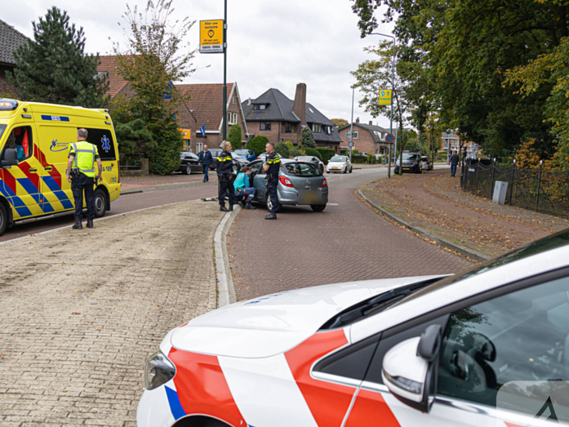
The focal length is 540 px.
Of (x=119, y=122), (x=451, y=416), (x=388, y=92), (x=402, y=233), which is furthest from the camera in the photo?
(x=388, y=92)

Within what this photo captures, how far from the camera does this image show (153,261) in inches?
317

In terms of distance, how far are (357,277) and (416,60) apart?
94.0ft

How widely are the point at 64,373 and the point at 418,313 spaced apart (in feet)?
10.2

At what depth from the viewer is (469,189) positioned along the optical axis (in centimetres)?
2628

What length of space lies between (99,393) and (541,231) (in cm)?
1262

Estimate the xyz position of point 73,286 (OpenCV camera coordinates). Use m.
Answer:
(-2.54, 0.88, 6.33)

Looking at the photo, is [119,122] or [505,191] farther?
[119,122]

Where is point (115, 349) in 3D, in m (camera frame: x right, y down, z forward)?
(-1.41, 1.14, 4.40)

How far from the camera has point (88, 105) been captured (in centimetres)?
2680

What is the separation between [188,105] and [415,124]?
29350 mm

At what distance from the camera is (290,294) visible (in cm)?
282

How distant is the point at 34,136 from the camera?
435 inches

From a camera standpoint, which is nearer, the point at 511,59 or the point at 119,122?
the point at 511,59

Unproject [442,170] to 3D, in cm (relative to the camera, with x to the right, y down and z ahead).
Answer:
(1702, -464, 5912)

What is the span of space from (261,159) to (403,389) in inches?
641

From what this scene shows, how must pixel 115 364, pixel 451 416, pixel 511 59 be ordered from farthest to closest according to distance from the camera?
pixel 511 59, pixel 115 364, pixel 451 416

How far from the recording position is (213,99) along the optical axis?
6231cm

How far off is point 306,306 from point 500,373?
3.12 ft

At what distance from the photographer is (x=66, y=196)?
12.1 metres

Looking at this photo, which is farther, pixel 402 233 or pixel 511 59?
pixel 511 59

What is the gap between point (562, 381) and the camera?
5.15 ft

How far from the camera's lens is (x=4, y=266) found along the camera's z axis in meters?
7.30
